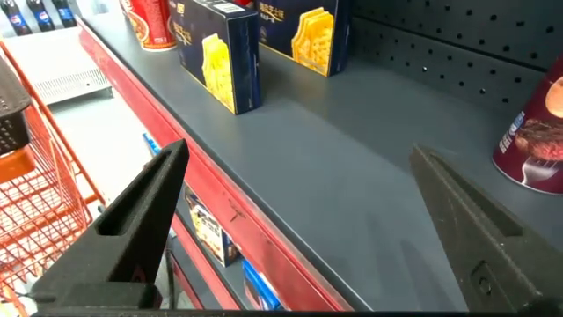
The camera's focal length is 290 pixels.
the red can at (537, 136) to pixel (93, 141) straight line: 1.804 metres
the grey shelf board at (334, 167) or pixel (345, 271) nearer camera: pixel (345, 271)
which farther pixel (93, 141) or the red can at (537, 136): pixel (93, 141)
pixel (310, 35) range from camera: 0.418 metres
camera range to pixel (267, 61): 0.450 metres
d_depth(pixel (223, 157), pixel (438, 262)): 0.082 metres
pixel (234, 23) depth from viewpoint: 0.286 metres
